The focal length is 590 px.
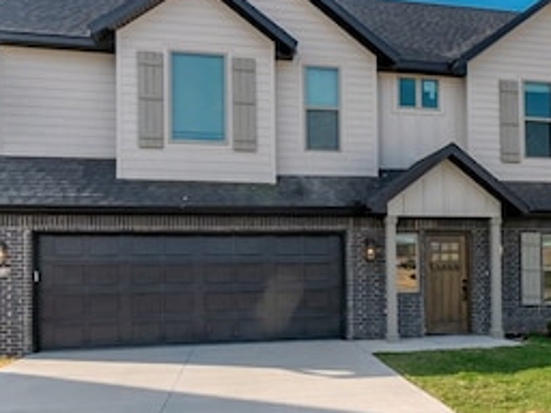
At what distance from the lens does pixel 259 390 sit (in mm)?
7941

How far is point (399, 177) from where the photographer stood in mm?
11808

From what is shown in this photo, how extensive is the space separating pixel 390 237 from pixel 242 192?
10.1 feet

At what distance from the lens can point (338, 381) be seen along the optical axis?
27.2 feet

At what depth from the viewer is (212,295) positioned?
11.9 m

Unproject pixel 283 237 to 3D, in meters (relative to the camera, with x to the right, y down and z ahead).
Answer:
(0.20, 0.63, 12.06)

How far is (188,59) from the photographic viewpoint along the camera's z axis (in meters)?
12.1

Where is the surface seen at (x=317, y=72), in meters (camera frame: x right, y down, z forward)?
(0.94, -2.85, 12.58)

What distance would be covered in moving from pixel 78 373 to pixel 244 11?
23.9 ft

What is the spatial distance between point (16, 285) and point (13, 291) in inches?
4.9

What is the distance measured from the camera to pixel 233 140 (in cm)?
1204

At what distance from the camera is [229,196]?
1167 centimetres

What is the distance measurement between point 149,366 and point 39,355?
2.53m

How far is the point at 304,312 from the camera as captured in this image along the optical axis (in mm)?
12046

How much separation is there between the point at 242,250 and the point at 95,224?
2.77 meters

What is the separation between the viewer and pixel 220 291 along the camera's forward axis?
11866 millimetres

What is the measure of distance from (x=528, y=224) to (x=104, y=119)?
9.19 m

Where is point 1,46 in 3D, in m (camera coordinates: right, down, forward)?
(-5.07, -3.00, 11.81)
